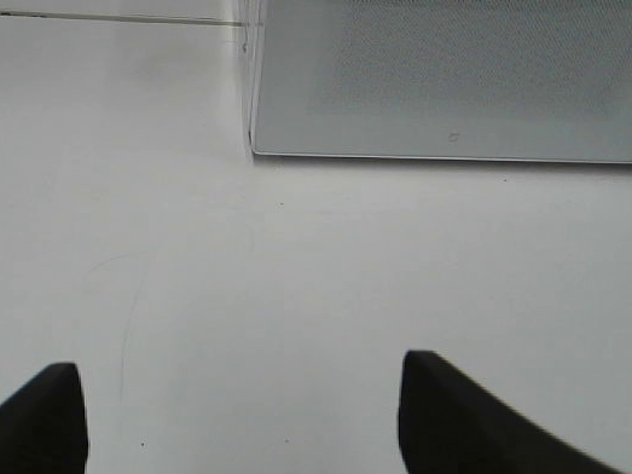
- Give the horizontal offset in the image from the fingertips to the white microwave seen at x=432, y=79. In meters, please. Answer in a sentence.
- Taken left-right from the claw, the white microwave seen at x=432, y=79 is located 0.145 meters to the right.
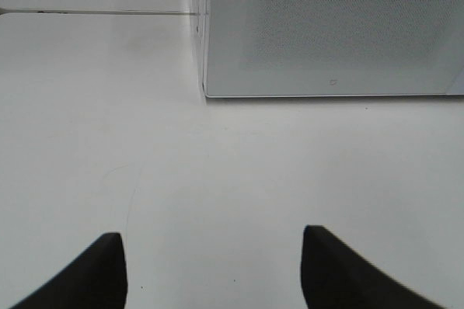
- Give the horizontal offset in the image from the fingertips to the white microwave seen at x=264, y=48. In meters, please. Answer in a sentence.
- Taken left-right from the claw, the white microwave seen at x=264, y=48 is located 0.064 meters to the right.
